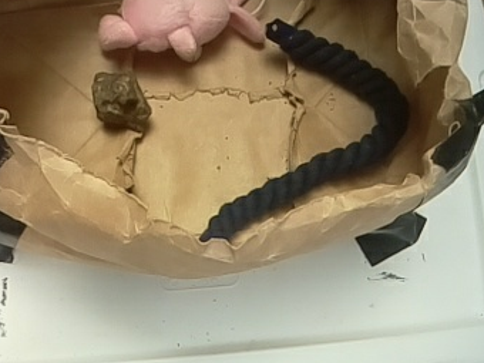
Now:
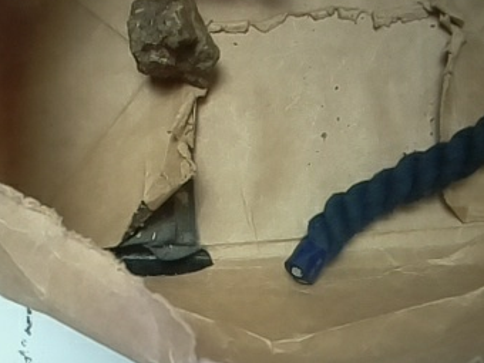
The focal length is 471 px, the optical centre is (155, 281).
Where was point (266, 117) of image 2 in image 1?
[181, 154]
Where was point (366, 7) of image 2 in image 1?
[245, 89]
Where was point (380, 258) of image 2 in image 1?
[255, 245]
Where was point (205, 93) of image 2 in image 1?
[141, 136]
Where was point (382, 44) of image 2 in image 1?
[255, 112]
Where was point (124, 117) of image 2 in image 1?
[85, 149]
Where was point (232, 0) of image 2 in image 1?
[160, 79]
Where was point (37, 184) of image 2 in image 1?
hidden
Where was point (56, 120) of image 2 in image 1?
hidden
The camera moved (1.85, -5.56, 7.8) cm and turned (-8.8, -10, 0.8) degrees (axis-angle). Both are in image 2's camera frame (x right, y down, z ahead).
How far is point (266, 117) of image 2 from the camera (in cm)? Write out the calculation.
Same point in image 1: (181, 154)
Lens distortion: small
With the camera's turn undone = (181, 154) rotated by (8.8, 10, -0.8) degrees = (267, 67)
Shift in y = 67 - 117 = -50 px
Pixels from centre = 67 - 281 = -214 px
Depth = (focal length * move down - pixels from centre * move ahead) / shift = (471 * (-5.56) - (-214) * 7.8) / (-50) = (-2618.76 - (-1669.2)) / (-50) = -949.56 / (-50) = 19.0 cm
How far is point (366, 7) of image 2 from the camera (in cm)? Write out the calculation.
Same point in image 1: (245, 89)
Lens distortion: too large to triangulate
Estimated depth ~ 18.2 cm
